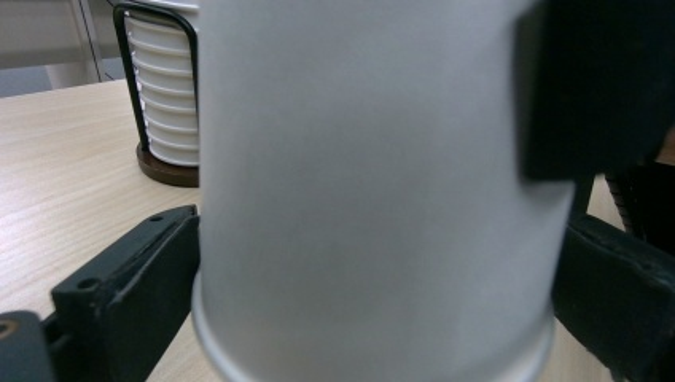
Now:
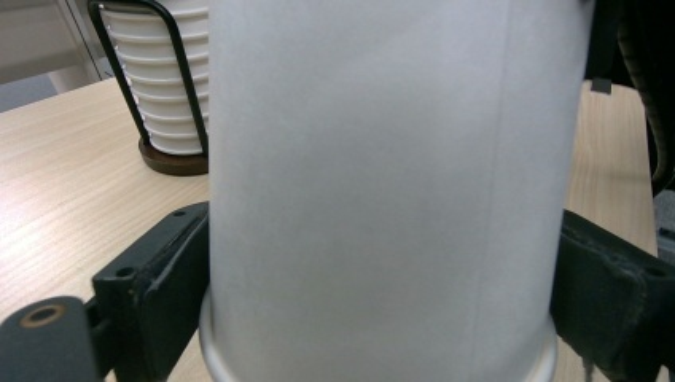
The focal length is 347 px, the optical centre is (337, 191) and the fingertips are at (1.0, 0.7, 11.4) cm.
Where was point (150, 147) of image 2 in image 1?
[148, 153]
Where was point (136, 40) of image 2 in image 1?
[155, 49]
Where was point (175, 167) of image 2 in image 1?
[171, 177]
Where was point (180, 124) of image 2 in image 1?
[184, 135]
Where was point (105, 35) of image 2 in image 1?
[125, 41]
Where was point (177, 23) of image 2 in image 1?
[198, 39]
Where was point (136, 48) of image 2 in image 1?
[153, 57]
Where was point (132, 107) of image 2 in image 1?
[138, 112]
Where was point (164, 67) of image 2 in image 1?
[179, 79]
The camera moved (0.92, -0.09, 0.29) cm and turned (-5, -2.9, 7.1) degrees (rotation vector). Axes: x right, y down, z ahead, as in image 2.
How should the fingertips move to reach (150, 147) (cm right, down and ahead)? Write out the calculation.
Same point in image 1: (148, 153)
Lens distortion: small
With the camera's turn undone = (148, 153) rotated by (5, 2.9, -7.1) degrees = (163, 146)
Shift in x = 163 - 150 = 13 px
Pixels from centre = 163 - 337 = -174 px
Depth = (focal length × move right - pixels from centre × move ahead) / shift = (347 × 0.92 - (-174) × 0.29) / 13 = (319.24 - (-50.46)) / 13 = 369.7 / 13 = 28.4 cm
Right of the camera = (x - centre x) × depth / focal length = (150 - 337) × 28.4 / 347 = -15.3 cm
Down from the camera = (y - centre y) × depth / focal length = (147 - 191) × 28.4 / 347 = -3.6 cm
Offset = (right, down, depth) - fingertips = (-15.3, -3.6, 28.4) - (1.0, 0.7, 11.4) = (-16.3, -4.3, 17.0) cm
Between the fingers? no
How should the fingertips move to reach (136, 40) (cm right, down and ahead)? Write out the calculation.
Same point in image 1: (155, 49)
Lens distortion: small
With the camera's turn undone = (155, 49) rotated by (5, 2.9, -7.1) degrees = (153, 40)
Shift in x = 153 - 136 = 17 px
Pixels from centre = 153 - 337 = -184 px
Depth = (focal length × move right - pixels from centre × move ahead) / shift = (347 × 0.92 - (-184) × 0.29) / 17 = (319.24 - (-53.36)) / 17 = 372.6 / 17 = 21.9 cm
Right of the camera ≈ -12.9 cm
Down from the camera ≈ -9.6 cm
Offset = (right, down, depth) - fingertips = (-12.9, -9.6, 21.9) - (1.0, 0.7, 11.4) = (-13.9, -10.3, 10.5) cm
Between the fingers? no
